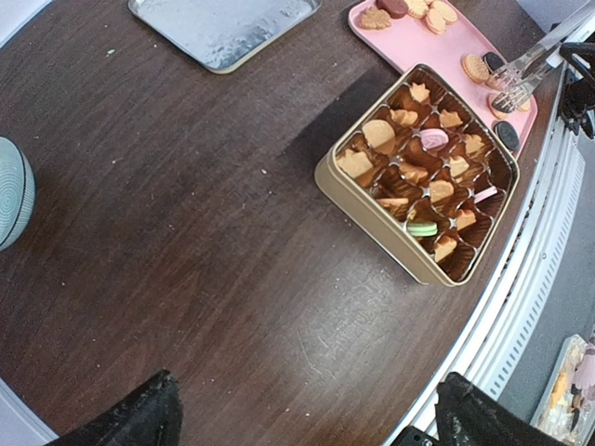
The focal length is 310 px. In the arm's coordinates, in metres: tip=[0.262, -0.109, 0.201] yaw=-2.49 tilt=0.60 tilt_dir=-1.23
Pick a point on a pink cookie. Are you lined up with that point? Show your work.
Pink cookie: pixel (434, 138)
Spot straight below the gripper: (265, 317)
Error right in the picture: about 0.166 m
Error up in the picture: about 0.179 m
Picture right, in the arm's axes = (cos(yaw), sin(yaw)) = (cos(-2.49), sin(-2.49)) = (-0.795, -0.606)
Picture up, in the arm's axes = (-sin(yaw), cos(yaw)) = (0.606, -0.795)
Move = error right * picture right + error up * picture up = 0.166 * (-0.795, -0.606) + 0.179 * (0.606, -0.795) = (-0.023, -0.243) m
Goal = tip + move = (0.262, -0.109) + (-0.023, -0.243) = (0.239, -0.352) m
Length of the move = sqrt((-0.023)^2 + (-0.243)^2) = 0.244 m
Lined up (within 0.02 m)? 0.244 >= 0.02, so no
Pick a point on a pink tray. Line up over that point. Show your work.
Pink tray: pixel (405, 44)
Spot straight below the gripper: (265, 317)
Error right in the picture: about 0.172 m
Error up in the picture: about 0.343 m
Picture right, in the arm's axes = (cos(yaw), sin(yaw)) = (cos(-2.49), sin(-2.49)) = (-0.795, -0.606)
Picture up, in the arm's axes = (-sin(yaw), cos(yaw)) = (0.606, -0.795)
Move = error right * picture right + error up * picture up = 0.172 * (-0.795, -0.606) + 0.343 * (0.606, -0.795) = (0.071, -0.377) m
Goal = tip + move = (0.262, -0.109) + (0.071, -0.377) = (0.333, -0.486) m
Length of the move = sqrt(0.071^2 + (-0.377)^2) = 0.384 m
Lined up to begin with (within 0.02 m)? 0.384 >= 0.02, so no
